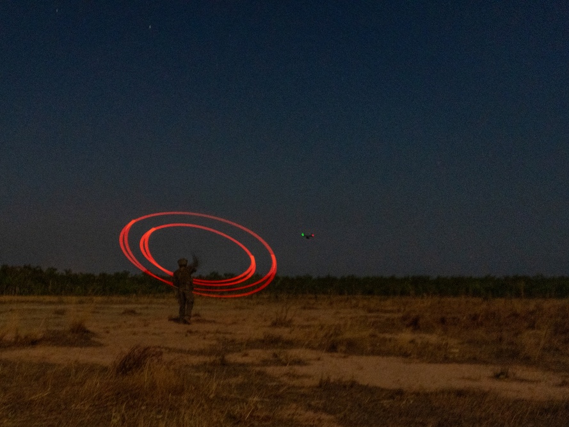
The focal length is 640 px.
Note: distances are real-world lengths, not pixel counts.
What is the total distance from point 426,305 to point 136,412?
95.8ft

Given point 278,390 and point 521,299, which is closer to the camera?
point 278,390

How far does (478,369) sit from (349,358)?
2656 millimetres

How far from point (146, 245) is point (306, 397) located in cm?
1798

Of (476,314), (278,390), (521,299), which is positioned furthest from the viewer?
(521,299)

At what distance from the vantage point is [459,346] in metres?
16.7

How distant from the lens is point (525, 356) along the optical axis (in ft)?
47.5

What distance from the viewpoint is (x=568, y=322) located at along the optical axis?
68.5ft

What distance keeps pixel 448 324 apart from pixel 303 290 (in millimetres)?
36192

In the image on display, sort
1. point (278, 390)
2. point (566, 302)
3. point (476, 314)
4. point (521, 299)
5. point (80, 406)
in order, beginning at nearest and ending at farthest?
1. point (80, 406)
2. point (278, 390)
3. point (476, 314)
4. point (566, 302)
5. point (521, 299)

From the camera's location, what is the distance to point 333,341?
15.7 metres

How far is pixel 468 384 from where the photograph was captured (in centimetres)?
1102

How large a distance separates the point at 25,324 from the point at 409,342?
12.8m

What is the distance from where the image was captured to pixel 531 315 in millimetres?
24305

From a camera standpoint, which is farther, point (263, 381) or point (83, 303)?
point (83, 303)

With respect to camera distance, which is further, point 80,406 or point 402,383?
point 402,383

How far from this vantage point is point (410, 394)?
9907mm

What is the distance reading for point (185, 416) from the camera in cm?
768

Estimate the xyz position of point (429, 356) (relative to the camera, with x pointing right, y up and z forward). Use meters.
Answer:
(3.26, -3.20, 14.42)

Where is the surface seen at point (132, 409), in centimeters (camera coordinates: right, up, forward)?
(-197, -254, 835)

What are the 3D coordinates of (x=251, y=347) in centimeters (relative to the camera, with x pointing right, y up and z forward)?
(-80, -324, 1557)

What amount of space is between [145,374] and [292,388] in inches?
90.4

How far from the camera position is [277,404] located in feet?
29.1
